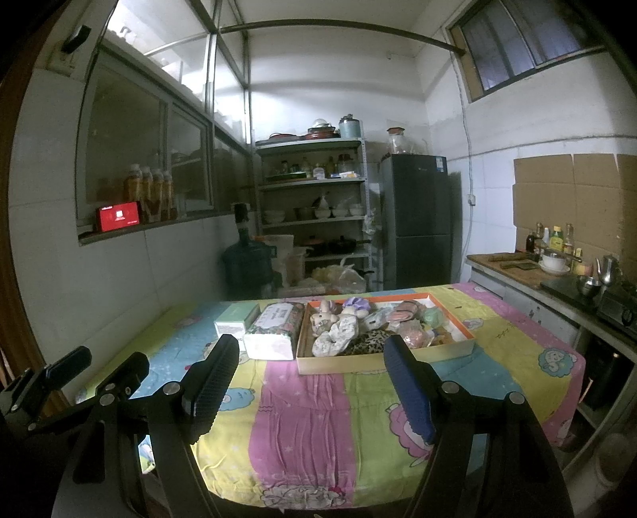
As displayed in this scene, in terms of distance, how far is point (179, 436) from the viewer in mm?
53

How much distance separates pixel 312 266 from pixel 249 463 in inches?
80.57

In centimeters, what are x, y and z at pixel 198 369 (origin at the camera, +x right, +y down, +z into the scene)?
(-4.6, 3.9, 8.5)

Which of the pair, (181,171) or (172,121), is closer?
(172,121)

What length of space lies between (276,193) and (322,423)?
227.7cm

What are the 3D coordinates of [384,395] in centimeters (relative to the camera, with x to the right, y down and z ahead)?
(9.8, 17.0, 29.8)

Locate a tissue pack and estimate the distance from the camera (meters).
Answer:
(272, 328), 0.407 meters

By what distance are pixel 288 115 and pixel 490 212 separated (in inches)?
85.10

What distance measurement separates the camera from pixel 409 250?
2.046 metres

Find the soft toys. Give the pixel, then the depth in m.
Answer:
(338, 334), 0.420 m

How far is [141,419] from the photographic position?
2.38 inches

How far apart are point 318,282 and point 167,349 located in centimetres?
111.9

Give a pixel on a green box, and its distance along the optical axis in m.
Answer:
[235,318], 0.431 m

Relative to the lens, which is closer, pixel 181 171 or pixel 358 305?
pixel 358 305

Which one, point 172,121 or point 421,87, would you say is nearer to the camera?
point 172,121

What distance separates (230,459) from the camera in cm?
22.7

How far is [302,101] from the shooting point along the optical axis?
2.170m

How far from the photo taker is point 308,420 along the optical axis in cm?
27.1

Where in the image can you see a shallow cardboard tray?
(378, 361)

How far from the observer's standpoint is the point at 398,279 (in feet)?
6.926

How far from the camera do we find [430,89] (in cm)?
192.0
